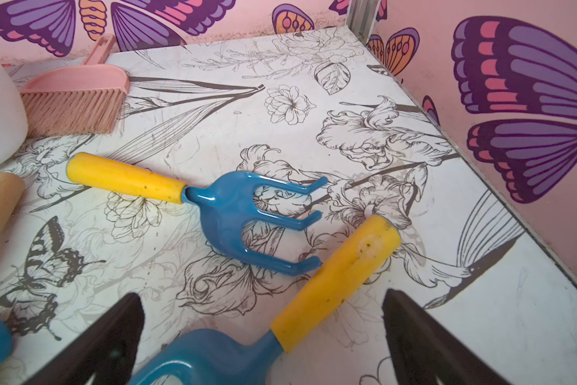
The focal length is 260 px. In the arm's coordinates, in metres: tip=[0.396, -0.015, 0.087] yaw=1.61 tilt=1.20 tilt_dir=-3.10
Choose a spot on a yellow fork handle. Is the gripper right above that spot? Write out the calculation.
Yellow fork handle: pixel (94, 171)
Spot straight below the gripper: (264, 342)
Offset right in the image ≈ -0.139 m
Offset up in the image ≈ 0.107 m
Image right, in the arm's axes = (cos(yaw), sin(yaw)) = (cos(1.61), sin(1.61)) = (-0.039, 0.999)
Image up, in the arm's axes = (-sin(yaw), cos(yaw)) = (-0.999, -0.039)
Move = offset right × image right + offset up × image up = -0.139 × (-0.039, 0.999) + 0.107 × (-0.999, -0.039) = (-0.101, -0.143) m
Goal = tip + move = (0.396, -0.015) + (-0.101, -0.143) = (0.295, -0.158) m
Length of the move = √((-0.101)² + (-0.143)²) = 0.175 m
Lined up (within 0.02 m)? 0.175 ≥ 0.02, so no
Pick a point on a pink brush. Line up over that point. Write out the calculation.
Pink brush: pixel (74, 98)
Spot straight below the gripper: (264, 342)
Offset right in the image ≈ -0.216 m
Offset up in the image ≈ 0.215 m
Image right, in the arm's axes = (cos(yaw), sin(yaw)) = (cos(1.61), sin(1.61)) = (-0.039, 0.999)
Image up, in the arm's axes = (-sin(yaw), cos(yaw)) = (-0.999, -0.039)
Move = offset right × image right + offset up × image up = -0.216 × (-0.039, 0.999) + 0.215 × (-0.999, -0.039) = (-0.206, -0.224) m
Goal = tip + move = (0.396, -0.015) + (-0.206, -0.224) = (0.190, -0.239) m
Length of the move = √((-0.206)² + (-0.224)²) = 0.304 m
Lined up before the move (within 0.02 m)? 0.304 ≥ 0.02, so no
